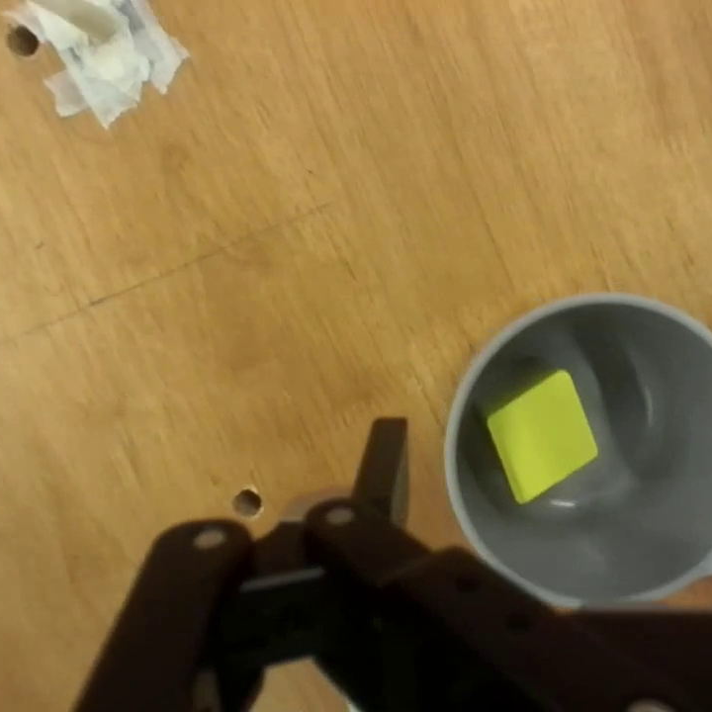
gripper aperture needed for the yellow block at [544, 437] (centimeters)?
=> 3.1
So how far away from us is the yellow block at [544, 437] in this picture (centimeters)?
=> 22.8
